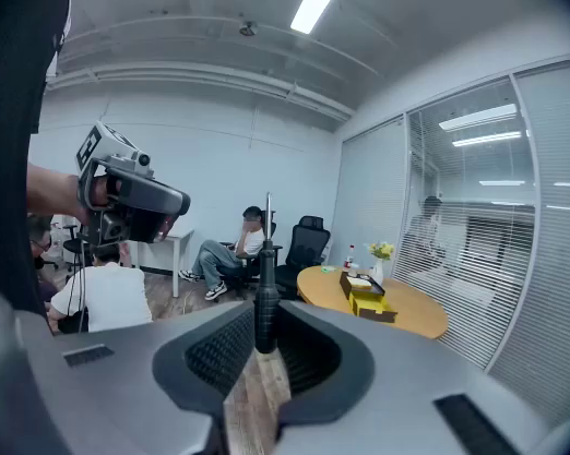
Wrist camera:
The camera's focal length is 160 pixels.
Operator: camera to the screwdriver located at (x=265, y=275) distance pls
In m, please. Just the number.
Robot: 0.11
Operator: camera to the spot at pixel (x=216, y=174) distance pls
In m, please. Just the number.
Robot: 2.04
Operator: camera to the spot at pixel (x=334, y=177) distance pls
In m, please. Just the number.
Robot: 2.50
